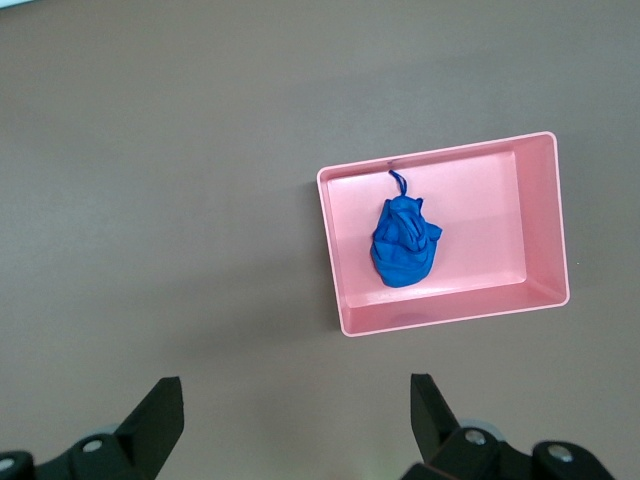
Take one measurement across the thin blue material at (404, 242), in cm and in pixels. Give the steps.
Real size ≈ 14.3 cm
Edge pixels: (393, 286), (416, 199)
Apparent size = √((416 - 393)² + (286 - 199)²) = 90 px
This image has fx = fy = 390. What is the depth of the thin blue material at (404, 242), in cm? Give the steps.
Depth = focal length × real size / apparent size = 390 × 14.3 / 90 = 62.0 cm
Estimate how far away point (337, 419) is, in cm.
67.4
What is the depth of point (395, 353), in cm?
65.2
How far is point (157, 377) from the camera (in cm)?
67.4
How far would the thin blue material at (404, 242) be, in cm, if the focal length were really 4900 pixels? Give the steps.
Depth = focal length × real size / apparent size = 4900 × 14.3 / 90 = 778.6 cm
